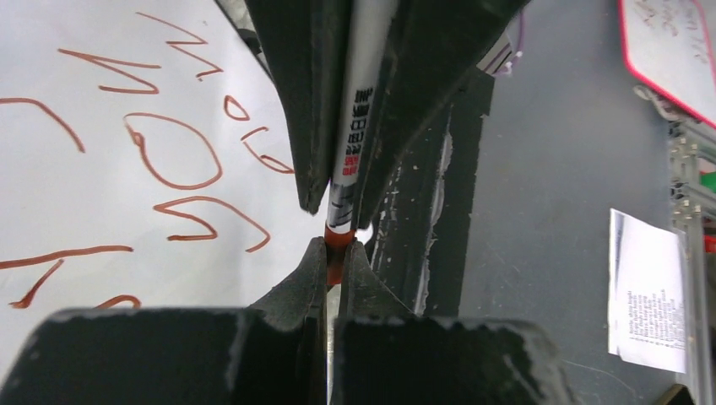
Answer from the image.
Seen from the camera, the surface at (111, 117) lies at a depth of 23.0 cm.
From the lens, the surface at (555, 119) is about 55.2 cm away.
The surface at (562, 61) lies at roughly 58.9 cm from the camera.
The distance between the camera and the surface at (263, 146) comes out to 31.8 cm.
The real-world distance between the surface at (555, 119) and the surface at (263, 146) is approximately 45.7 cm.
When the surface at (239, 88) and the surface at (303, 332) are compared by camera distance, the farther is the surface at (239, 88).
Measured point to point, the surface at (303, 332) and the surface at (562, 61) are 68.2 cm apart.
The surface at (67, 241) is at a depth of 18.2 cm.
